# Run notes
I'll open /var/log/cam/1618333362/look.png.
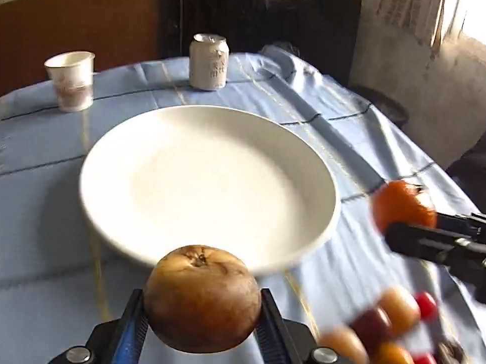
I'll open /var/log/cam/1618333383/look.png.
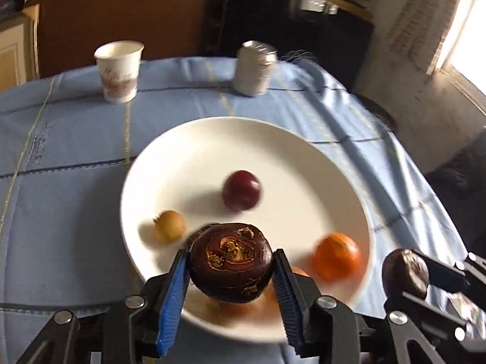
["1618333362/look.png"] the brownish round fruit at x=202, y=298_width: 4.2cm
